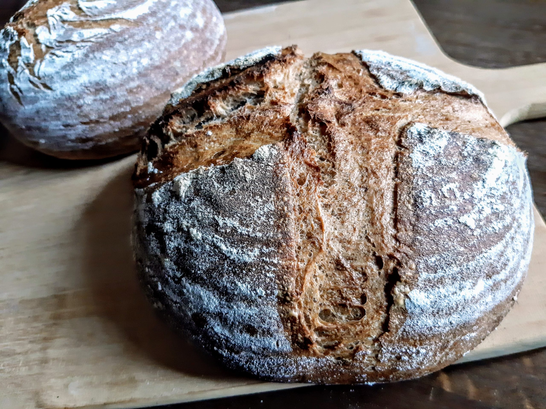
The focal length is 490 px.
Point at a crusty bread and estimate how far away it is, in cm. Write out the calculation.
Pixel: (331, 216)
Edges: (137, 197), (530, 235)
Span in pixels = sqrt((530 - 137)**2 + (235 - 197)**2) = 395 px
Real span ~ 21.0 cm
Depth = focal length * real span / span in pixels = 490 * 21.0 / 395 = 26.1 cm
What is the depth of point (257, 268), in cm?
25.1
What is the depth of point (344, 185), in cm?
26.0
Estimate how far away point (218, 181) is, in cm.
26.3
